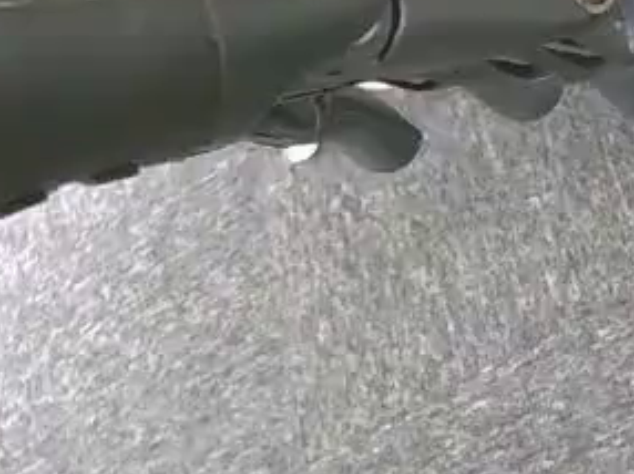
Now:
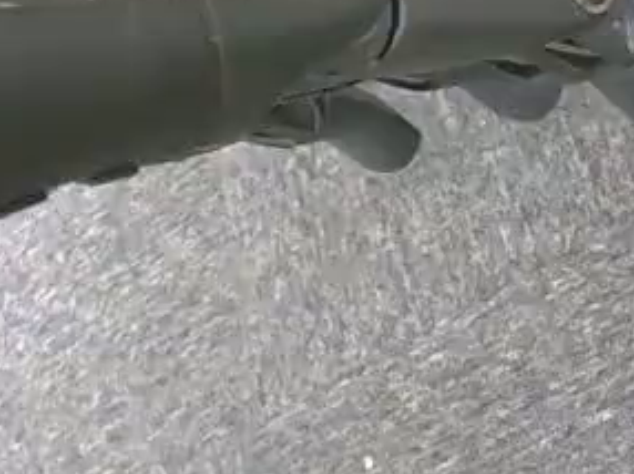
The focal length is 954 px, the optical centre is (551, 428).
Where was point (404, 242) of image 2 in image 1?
[449, 286]
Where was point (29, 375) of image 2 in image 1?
[74, 409]
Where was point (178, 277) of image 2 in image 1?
[222, 316]
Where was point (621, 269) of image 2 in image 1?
out of view
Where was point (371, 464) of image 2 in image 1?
out of view
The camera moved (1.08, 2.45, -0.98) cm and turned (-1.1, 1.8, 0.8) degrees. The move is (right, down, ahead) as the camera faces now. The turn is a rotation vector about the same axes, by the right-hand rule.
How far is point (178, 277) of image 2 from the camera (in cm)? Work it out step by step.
In image 1: (222, 316)
Lens distortion: small
With the camera's turn undone = (222, 316) rotated by (1.1, -1.8, -0.8) degrees = (186, 301)
Disparity in y = 301 - 277 = 24 px
Pixels from centre = 301 - 428 = -127 px
Depth = (focal length * move down - pixels from centre * move ahead) / disparity = (954 * 2.45 - (-127) * (-0.98)) / 24 = (2337.3 - 124.46) / 24 = 2212.84 / 24 = 92.2 cm
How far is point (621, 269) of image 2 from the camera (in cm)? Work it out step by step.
In image 1: out of view, so can't triangulate
Estimated depth ~ 68.5 cm
